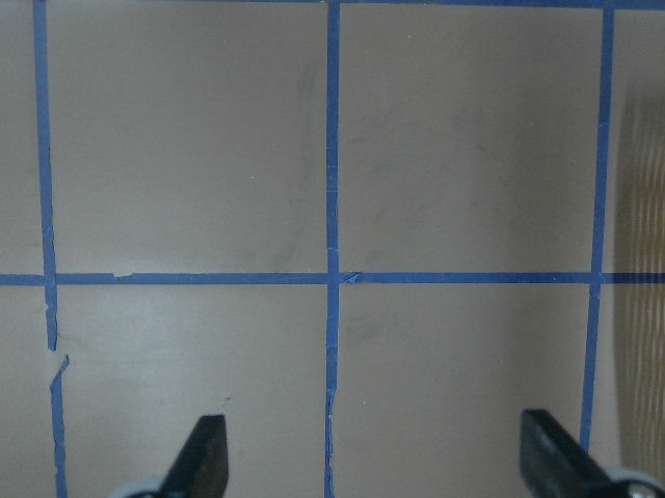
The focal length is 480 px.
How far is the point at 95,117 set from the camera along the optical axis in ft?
1.326

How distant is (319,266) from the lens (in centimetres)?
42.7

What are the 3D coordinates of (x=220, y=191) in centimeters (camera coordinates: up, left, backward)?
(5.0, 9.8, -41.6)

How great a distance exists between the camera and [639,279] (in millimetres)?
439

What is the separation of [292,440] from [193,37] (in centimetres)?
36.3

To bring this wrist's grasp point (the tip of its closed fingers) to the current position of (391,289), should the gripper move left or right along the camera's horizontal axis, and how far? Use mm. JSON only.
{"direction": "right", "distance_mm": 39}

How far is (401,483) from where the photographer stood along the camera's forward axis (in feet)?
1.492

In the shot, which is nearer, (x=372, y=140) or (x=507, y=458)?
(x=372, y=140)

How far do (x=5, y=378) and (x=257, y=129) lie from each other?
314 mm

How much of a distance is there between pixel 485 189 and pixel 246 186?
0.208 metres

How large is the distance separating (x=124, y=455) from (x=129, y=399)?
0.178 feet

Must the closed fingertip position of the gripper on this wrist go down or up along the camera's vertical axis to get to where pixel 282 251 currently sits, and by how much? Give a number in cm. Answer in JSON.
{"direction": "up", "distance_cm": 5.5}

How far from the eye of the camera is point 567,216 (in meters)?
0.430

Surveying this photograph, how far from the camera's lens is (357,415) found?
1.460 feet

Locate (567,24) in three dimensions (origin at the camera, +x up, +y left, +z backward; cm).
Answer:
(19.2, -19.9, -41.0)

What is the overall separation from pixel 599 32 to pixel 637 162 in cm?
11.8

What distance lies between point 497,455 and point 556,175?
0.265 metres

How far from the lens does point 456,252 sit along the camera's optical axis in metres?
0.430

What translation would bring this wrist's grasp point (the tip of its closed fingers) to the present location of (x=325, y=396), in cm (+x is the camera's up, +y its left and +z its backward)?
(-7.8, 2.0, -28.2)

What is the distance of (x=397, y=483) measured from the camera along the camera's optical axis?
455 millimetres

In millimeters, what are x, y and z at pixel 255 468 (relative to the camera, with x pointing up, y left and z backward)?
(-204, 74, -447)

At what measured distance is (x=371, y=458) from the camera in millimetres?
450

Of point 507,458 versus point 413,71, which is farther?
point 507,458

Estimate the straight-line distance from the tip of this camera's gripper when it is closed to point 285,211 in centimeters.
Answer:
28.1

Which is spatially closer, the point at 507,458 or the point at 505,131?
the point at 505,131
